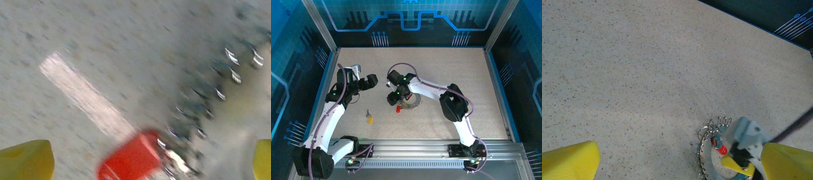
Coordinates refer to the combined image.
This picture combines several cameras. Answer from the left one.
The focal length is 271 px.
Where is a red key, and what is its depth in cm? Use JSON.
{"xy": [128, 162], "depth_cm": 15.2}
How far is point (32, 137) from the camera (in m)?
0.16
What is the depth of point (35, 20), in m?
0.15
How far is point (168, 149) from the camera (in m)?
0.15
